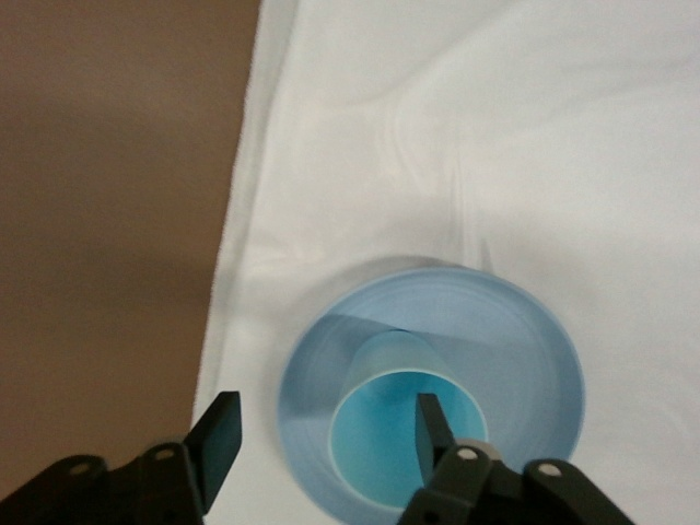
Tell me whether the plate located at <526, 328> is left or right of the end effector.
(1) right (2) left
1
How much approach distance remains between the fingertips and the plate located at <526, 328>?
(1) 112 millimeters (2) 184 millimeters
1
